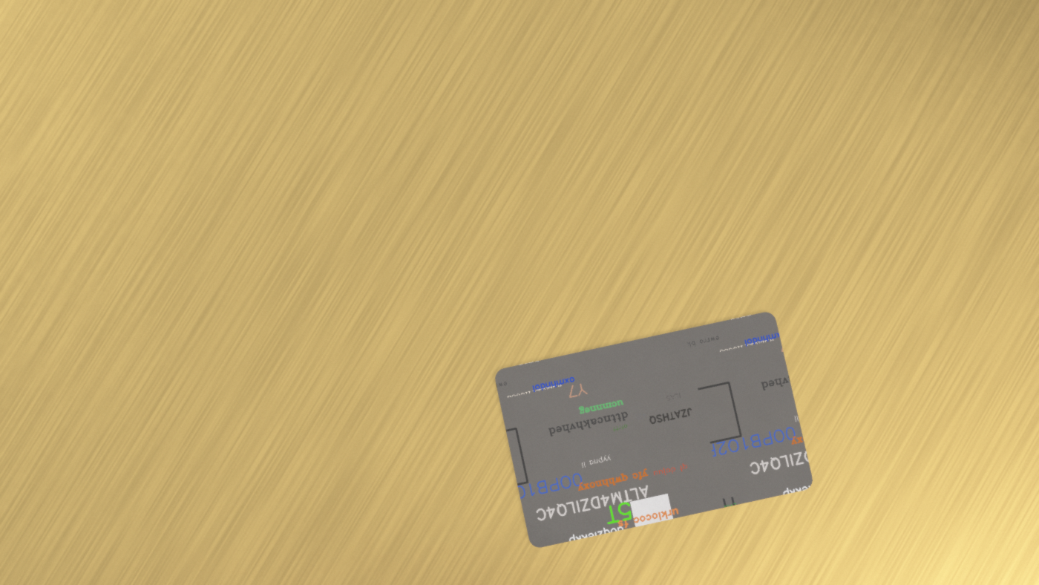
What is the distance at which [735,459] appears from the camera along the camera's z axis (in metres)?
0.371

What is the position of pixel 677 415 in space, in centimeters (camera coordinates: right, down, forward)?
(4.7, 3.7, 37.2)

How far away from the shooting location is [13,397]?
373mm

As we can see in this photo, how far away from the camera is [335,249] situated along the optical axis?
377 millimetres

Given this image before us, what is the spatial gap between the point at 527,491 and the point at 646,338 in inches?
2.27

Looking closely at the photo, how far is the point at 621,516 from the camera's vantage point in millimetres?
370

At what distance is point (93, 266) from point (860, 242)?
231 millimetres

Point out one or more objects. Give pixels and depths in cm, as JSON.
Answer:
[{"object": "card", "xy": [653, 429], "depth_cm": 37.2}]

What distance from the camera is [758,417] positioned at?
372 millimetres

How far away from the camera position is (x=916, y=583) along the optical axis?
36.9 cm

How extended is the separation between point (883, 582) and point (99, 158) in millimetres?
267

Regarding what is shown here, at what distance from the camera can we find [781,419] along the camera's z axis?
372mm

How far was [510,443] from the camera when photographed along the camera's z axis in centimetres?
37.1

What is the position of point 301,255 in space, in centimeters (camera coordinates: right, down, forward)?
(-6.6, -1.1, 37.6)

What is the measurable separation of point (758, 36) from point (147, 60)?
0.187 meters
